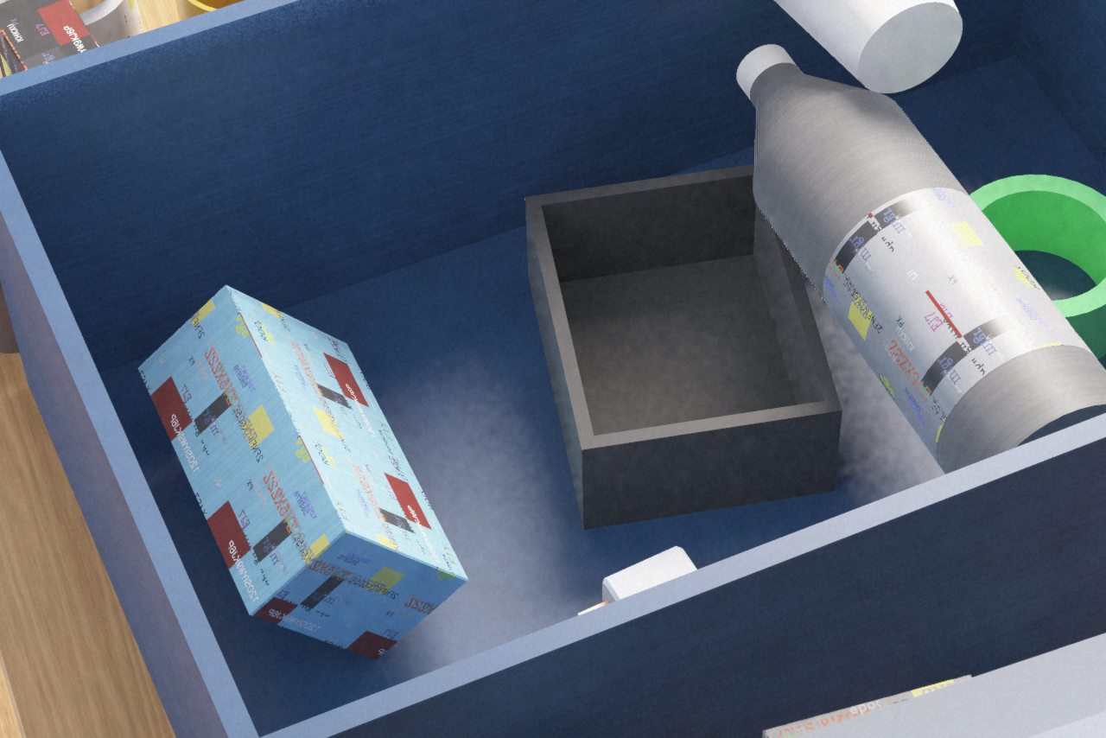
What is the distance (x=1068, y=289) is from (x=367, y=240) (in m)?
0.376

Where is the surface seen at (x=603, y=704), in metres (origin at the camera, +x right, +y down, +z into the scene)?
(0.021, 0.139, 1.189)

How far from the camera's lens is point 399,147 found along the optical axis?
1480 mm

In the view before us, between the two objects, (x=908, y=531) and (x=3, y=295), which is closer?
(x=908, y=531)

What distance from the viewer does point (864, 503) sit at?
144.8 cm

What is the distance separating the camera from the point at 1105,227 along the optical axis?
1501 mm

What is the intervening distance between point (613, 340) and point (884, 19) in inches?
9.19

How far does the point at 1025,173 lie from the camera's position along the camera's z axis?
1.585m

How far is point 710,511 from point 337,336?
22.7 cm

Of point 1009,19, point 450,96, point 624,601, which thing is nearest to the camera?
point 624,601

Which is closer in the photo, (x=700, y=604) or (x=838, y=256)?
(x=700, y=604)

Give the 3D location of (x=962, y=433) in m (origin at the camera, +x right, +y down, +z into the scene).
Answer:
(0.186, 0.029, 1.301)

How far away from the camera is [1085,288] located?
60.35 inches

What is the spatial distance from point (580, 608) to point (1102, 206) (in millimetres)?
355

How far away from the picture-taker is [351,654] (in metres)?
1.399

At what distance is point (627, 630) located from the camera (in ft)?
3.784

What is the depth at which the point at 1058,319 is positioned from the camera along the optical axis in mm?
1328
